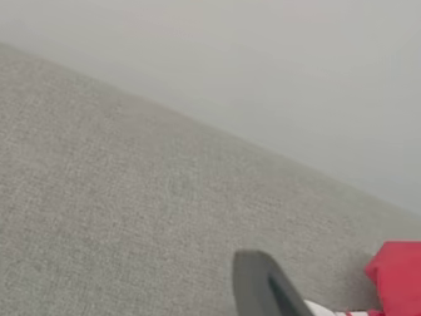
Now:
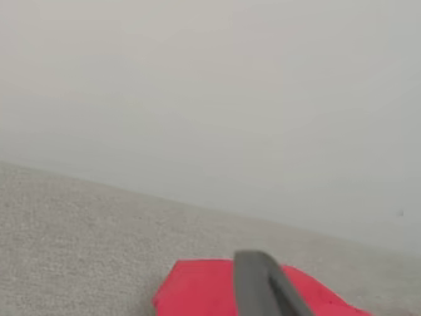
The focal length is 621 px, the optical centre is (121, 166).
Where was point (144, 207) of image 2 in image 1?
[346, 188]
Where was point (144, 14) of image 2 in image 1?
[361, 3]
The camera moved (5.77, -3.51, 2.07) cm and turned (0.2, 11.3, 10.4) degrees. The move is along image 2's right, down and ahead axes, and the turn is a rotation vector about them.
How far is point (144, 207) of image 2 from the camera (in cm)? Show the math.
Same point in image 1: (346, 188)
Lens distortion: small
With the camera's turn undone = (346, 188) rotated by (-0.2, -11.3, -10.4) degrees = (216, 161)
Shift in x = 216 - 144 = 72 px
Pixels from centre = 216 - 121 = 95 px
Depth = (focal length × move right - pixels from centre × move ahead) / shift = (621 × 5.77 - 95 × 2.07) / 72 = (3583.17 - 196.65) / 72 = 3386.52 / 72 = 47.0 cm
